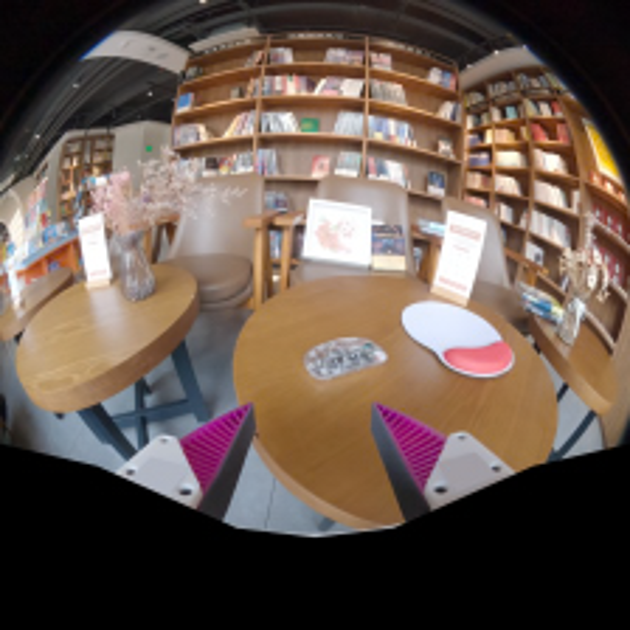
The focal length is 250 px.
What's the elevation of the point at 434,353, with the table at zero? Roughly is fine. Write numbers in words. zero centimetres
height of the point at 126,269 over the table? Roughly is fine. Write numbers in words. eight centimetres
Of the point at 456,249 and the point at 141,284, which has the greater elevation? the point at 456,249
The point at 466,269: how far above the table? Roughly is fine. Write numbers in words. nine centimetres
